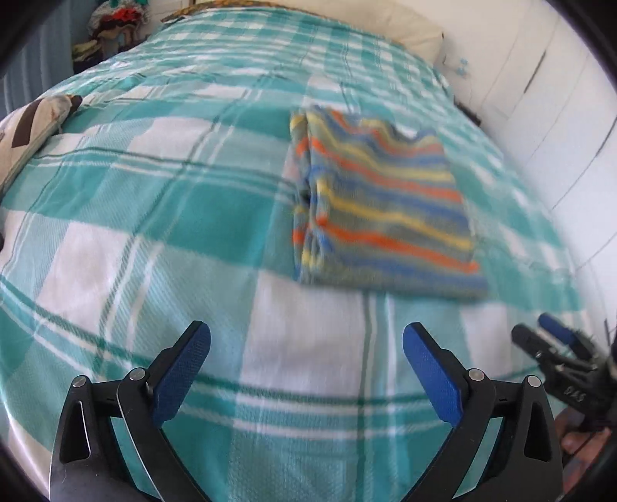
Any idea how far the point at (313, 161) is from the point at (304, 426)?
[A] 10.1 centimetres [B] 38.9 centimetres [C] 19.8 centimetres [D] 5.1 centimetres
C
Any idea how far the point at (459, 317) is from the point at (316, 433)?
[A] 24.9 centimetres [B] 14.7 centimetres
B
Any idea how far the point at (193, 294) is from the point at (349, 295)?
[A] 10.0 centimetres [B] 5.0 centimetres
A
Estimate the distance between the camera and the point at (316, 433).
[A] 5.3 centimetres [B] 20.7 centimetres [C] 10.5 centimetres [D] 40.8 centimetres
C
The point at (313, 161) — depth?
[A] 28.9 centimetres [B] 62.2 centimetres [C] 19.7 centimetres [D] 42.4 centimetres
C
